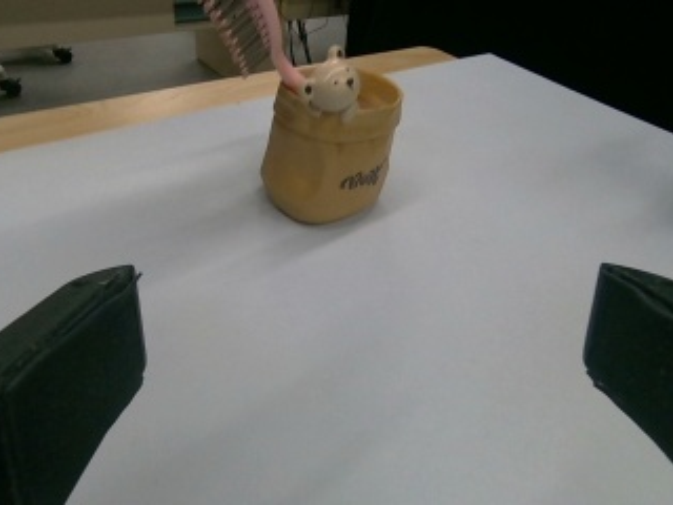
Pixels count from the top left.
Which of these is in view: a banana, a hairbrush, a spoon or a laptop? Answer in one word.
Hairbrush

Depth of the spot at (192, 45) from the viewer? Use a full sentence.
The photo places the spot at (192, 45) at a depth of 211.9 cm.

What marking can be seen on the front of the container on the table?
It has dark, handwriting-style lettering on it.

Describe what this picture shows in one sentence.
A tan container with a small animal figure on its rim holds a pink brush on a white-topped table, with two dark gripper fingers at the sides of the view.

